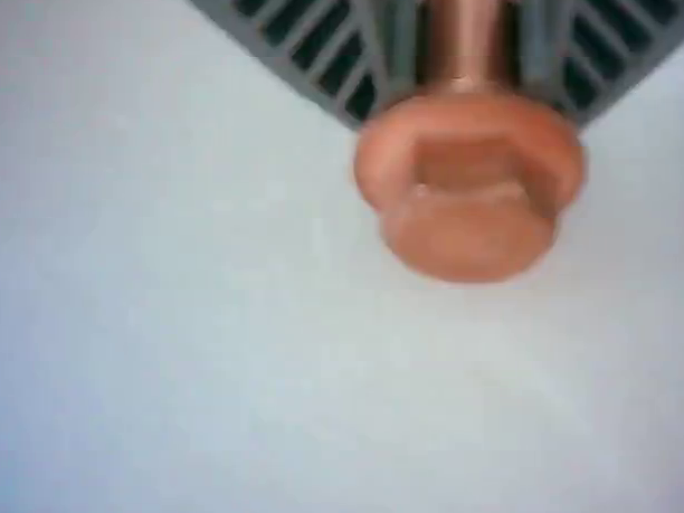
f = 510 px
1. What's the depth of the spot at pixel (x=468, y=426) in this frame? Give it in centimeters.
14.7 centimeters
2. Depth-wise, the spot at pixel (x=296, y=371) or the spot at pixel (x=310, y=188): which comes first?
the spot at pixel (x=310, y=188)
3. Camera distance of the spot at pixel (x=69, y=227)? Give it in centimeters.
10.7 centimeters
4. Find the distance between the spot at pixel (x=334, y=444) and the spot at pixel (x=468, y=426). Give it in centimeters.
3.9 centimeters
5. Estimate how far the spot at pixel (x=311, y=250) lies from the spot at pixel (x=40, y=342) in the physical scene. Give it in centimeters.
7.4 centimeters
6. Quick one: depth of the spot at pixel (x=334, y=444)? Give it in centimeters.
15.1 centimeters
